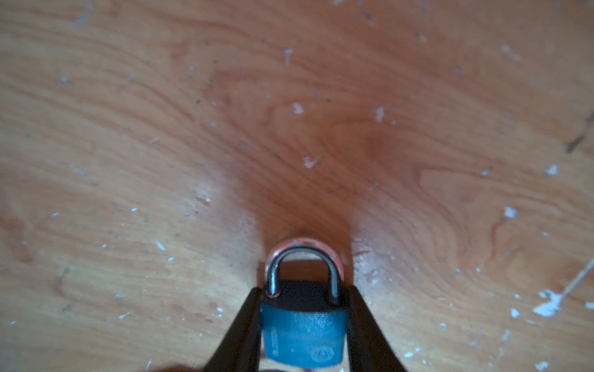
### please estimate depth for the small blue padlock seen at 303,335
86 mm

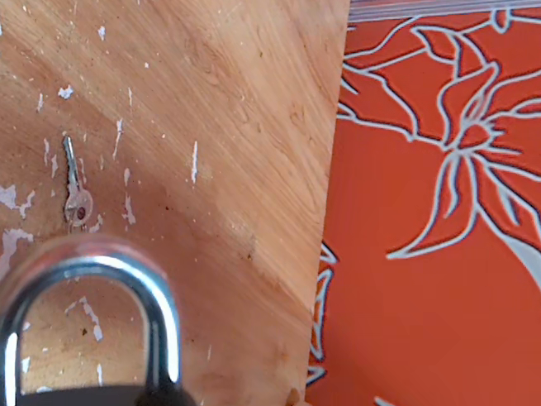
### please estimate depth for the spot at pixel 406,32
911 mm

